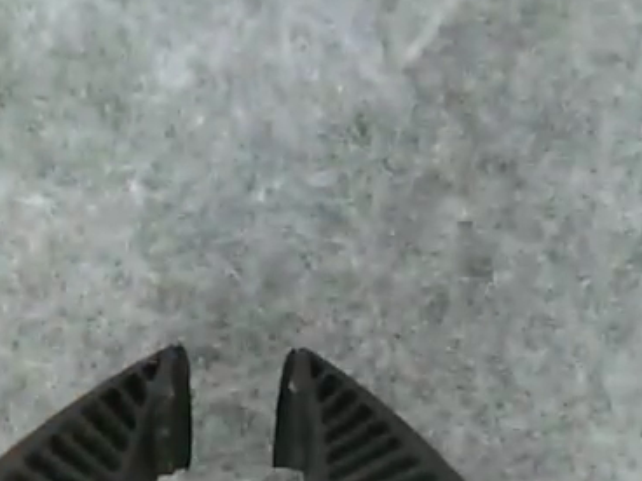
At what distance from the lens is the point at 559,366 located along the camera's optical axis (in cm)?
15.4

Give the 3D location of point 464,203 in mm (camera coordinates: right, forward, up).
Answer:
(27, 152, 7)

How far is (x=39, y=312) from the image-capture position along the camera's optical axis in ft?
0.438

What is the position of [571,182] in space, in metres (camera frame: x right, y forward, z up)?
(0.048, 0.157, 0.011)

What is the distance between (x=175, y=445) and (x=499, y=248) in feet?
0.238

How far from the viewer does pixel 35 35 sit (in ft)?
0.445

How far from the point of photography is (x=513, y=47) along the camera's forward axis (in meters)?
0.156

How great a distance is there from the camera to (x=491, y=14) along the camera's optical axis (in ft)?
0.508

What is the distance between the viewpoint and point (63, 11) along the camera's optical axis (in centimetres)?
13.7

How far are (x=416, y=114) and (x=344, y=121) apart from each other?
0.046ft

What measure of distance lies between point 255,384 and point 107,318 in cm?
2.9

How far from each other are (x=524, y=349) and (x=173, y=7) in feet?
0.299

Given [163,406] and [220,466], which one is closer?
[163,406]

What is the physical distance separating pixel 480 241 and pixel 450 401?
31 mm

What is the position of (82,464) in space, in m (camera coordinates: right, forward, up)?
(-0.031, 0.099, -0.029)

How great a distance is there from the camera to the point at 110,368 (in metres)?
0.136

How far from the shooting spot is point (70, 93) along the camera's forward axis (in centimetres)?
13.6

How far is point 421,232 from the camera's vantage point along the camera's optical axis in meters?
0.150

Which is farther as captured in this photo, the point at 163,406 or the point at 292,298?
the point at 292,298
